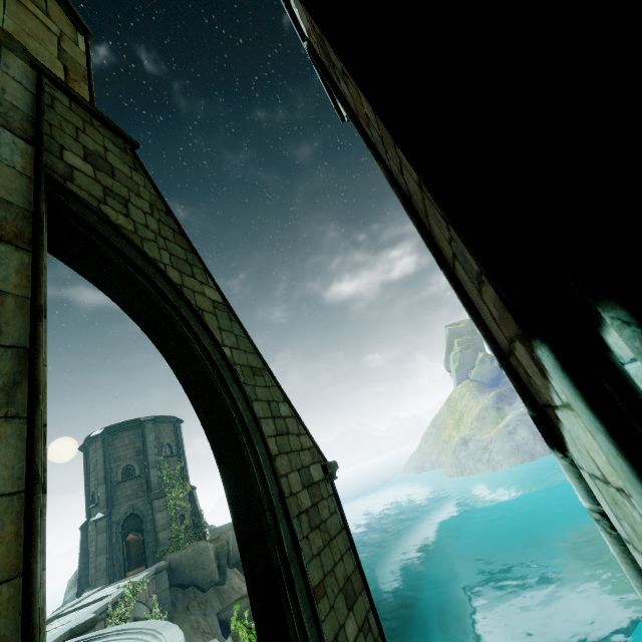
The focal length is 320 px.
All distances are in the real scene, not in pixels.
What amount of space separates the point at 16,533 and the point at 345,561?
485cm

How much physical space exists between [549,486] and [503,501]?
4.38 m

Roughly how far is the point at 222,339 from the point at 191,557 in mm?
21840

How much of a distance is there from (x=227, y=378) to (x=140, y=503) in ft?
77.6

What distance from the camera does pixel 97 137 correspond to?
4.77 m

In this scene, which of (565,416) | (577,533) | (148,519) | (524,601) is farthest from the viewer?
(577,533)

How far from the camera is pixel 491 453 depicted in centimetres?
3853

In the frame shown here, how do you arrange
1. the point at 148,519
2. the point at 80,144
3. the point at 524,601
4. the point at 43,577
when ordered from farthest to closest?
the point at 524,601
the point at 148,519
the point at 80,144
the point at 43,577

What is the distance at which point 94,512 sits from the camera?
22.6 m

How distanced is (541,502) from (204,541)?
29.3m

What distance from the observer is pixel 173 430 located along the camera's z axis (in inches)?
1069

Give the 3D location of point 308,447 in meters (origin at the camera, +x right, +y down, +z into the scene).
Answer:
(-0.24, 2.39, 6.04)

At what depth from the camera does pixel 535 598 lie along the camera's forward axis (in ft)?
75.9

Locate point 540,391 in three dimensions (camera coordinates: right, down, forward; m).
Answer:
(1.00, 0.32, 1.46)

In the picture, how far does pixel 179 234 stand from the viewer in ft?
18.2

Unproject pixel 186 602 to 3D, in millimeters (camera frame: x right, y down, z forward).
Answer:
(-8091, 16874, 19250)

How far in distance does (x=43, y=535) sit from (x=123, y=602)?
16.2m

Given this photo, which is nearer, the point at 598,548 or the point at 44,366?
the point at 44,366

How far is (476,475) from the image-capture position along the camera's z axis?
38469 mm

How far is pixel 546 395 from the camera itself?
1.35 meters

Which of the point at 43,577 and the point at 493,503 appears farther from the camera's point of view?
the point at 493,503

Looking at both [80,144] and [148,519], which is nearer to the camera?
[80,144]

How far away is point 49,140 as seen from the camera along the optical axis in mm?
3895
